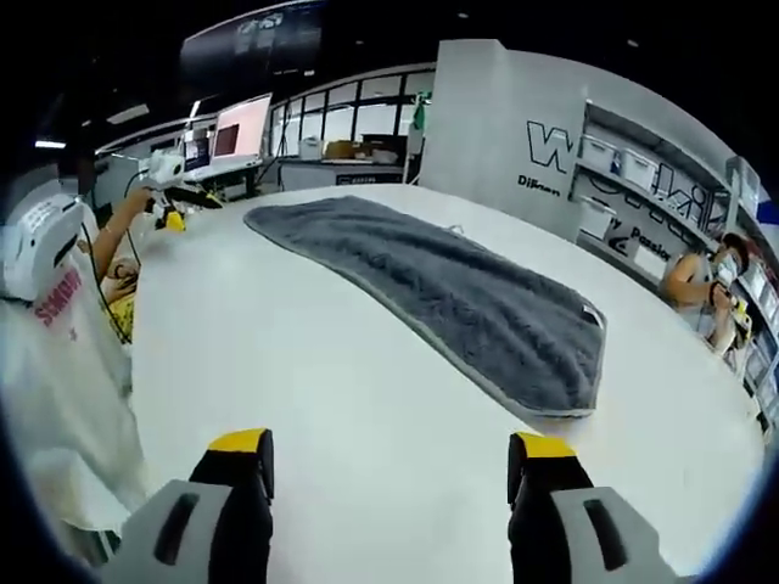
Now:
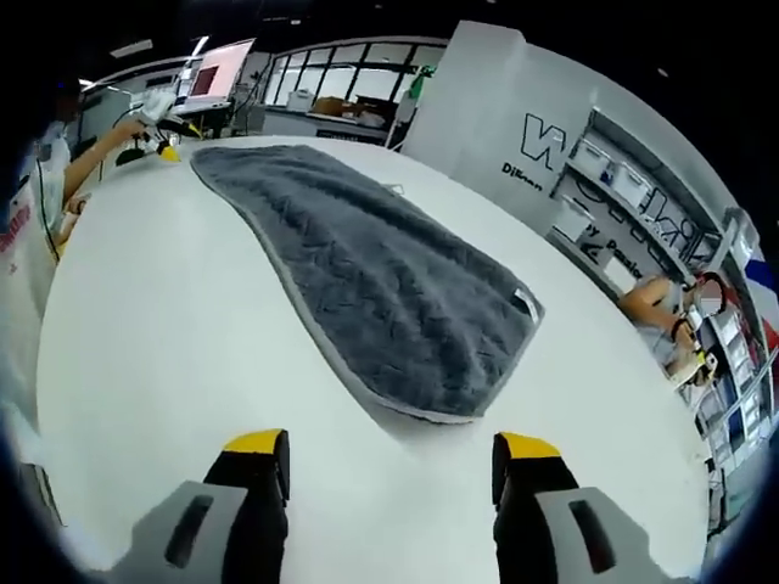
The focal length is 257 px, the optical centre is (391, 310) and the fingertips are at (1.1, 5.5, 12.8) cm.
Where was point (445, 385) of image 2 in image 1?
[567, 392]
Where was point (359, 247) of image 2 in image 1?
[467, 294]
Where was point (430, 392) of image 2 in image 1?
[560, 399]
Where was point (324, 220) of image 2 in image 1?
[430, 275]
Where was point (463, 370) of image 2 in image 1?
[575, 380]
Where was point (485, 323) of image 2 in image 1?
[572, 339]
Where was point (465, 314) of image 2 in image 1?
[559, 336]
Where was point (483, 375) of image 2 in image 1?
[587, 380]
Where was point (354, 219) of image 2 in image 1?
[447, 268]
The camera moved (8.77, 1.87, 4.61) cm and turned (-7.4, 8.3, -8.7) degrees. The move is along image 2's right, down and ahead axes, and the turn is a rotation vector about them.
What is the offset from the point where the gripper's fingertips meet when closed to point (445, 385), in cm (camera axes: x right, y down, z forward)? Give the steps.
Same point in image 1: (567, 392)
Lens distortion: too large to triangulate
Depth by eye ≈ 18.3 cm
Right of the camera ≈ 4.0 cm
Down from the camera ≈ 5.6 cm
From the fingertips = (right, down, depth) - fingertips = (4.0, 5.6, 18.3) - (1.1, 5.5, 12.8) = (2.9, 0.1, 5.5) cm
Is that point where the fingertips would close? no
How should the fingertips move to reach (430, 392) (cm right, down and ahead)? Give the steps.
Same point in image 1: (560, 399)
Lens distortion: too large to triangulate
Depth by eye ≈ 17.5 cm
Right of the camera ≈ 2.8 cm
Down from the camera ≈ 5.8 cm
From the fingertips = (right, down, depth) - fingertips = (2.8, 5.8, 17.5) - (1.1, 5.5, 12.8) = (1.7, 0.3, 4.7) cm
Is that point where the fingertips would close? no
